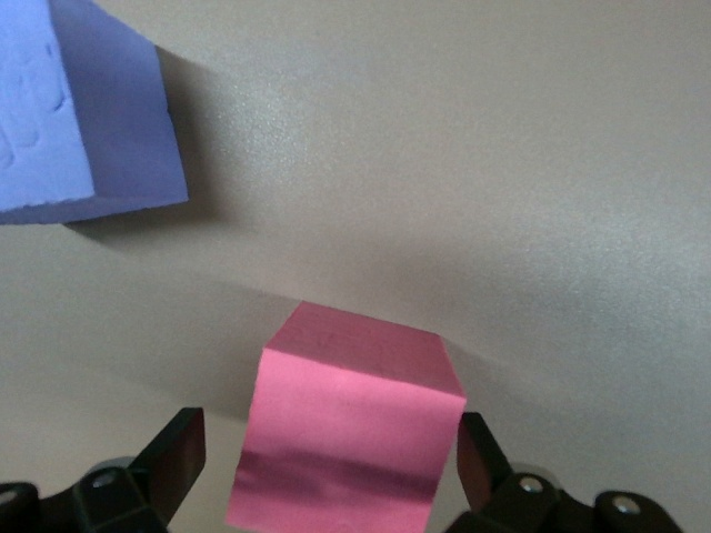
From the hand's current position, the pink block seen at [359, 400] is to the right.
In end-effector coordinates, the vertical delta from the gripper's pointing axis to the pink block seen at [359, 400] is 3 centimeters up.
